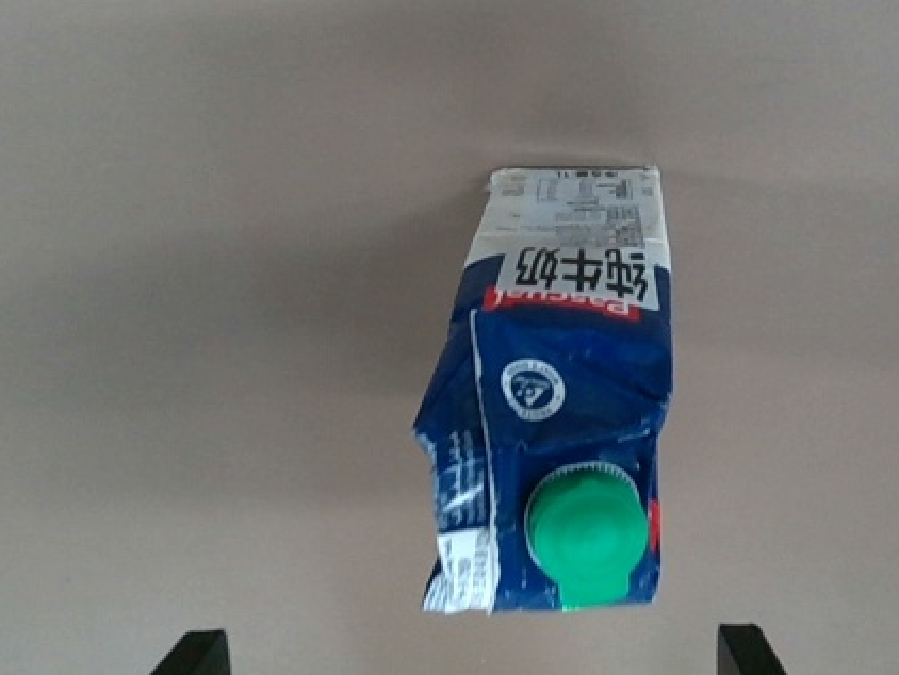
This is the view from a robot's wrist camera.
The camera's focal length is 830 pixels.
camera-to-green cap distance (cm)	21.2
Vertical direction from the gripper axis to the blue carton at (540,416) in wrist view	up
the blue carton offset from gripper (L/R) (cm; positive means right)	1.4
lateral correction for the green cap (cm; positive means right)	2.5
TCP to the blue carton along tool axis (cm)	5.5
